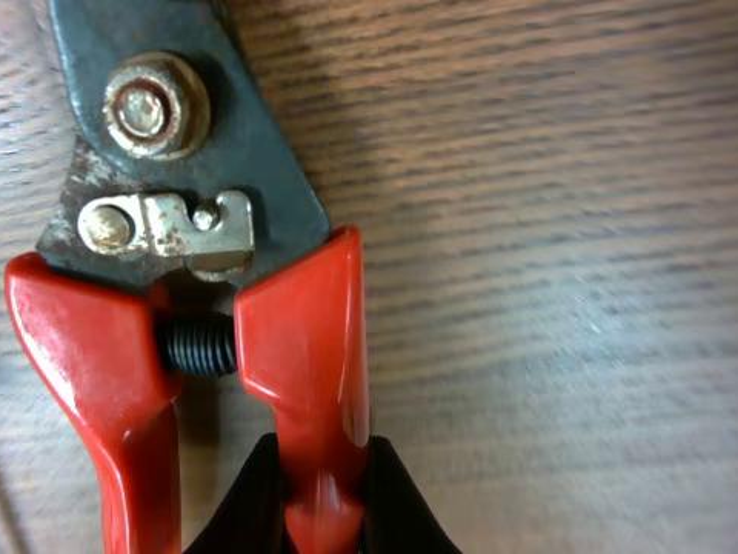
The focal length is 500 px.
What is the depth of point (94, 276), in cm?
6.9
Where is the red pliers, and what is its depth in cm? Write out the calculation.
Position in the image: (191, 213)
Edge pixels: (23, 346), (358, 243)
Apparent span = sqrt((358 - 23)**2 + (346 - 243)**2) = 350 px
Physical span ~ 5.0 cm
Distance from the camera = focal length * physical span / apparent span = 500 * 5.0 / 350 = 7.1 cm
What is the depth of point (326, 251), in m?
0.068
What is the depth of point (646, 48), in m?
0.070
